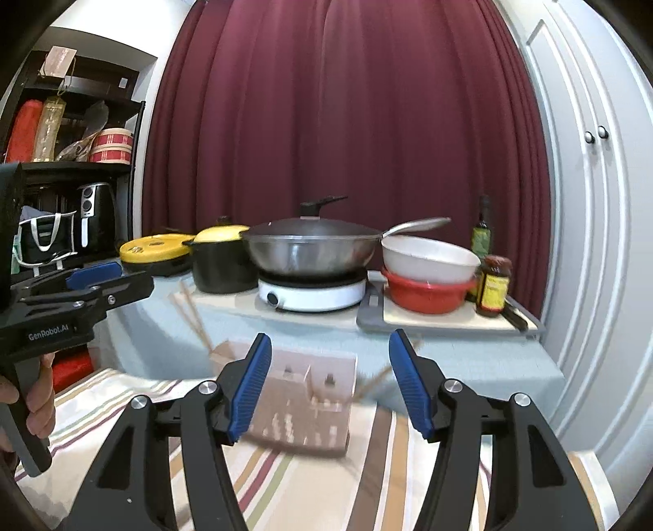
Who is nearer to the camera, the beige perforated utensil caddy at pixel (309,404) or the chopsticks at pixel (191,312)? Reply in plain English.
Between the beige perforated utensil caddy at pixel (309,404) and the chopsticks at pixel (191,312), the lens is nearest to the beige perforated utensil caddy.
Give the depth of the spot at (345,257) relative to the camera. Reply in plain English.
The spot at (345,257) lies at roughly 47.7 centimeters from the camera.
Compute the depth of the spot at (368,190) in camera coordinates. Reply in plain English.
The spot at (368,190) appears at a camera distance of 84.6 centimeters.
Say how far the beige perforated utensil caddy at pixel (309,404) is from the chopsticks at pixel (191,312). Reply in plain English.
In the real scene, the beige perforated utensil caddy at pixel (309,404) and the chopsticks at pixel (191,312) are separated by 42.6 centimeters, point to point.
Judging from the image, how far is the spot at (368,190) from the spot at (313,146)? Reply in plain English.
Measured in 3D, the distance from the spot at (368,190) to the spot at (313,146) is 27.1 centimeters.
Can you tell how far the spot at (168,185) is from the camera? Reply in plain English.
The spot at (168,185) has a depth from the camera of 101.6 centimeters.
